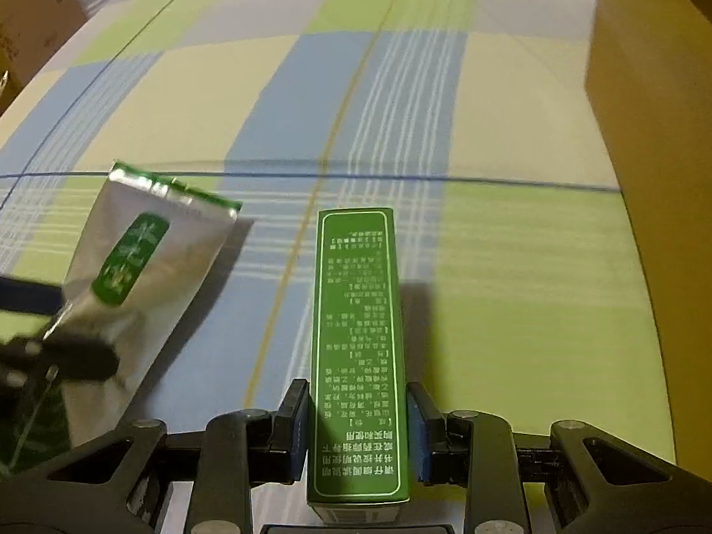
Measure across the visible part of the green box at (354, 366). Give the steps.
Real span ≈ 2.3 cm
Endpoints: (312, 366), (403, 366)
Apparent span = 403 - 312 = 91 px
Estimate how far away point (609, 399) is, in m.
0.19
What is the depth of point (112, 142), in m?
0.35
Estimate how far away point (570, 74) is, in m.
0.31
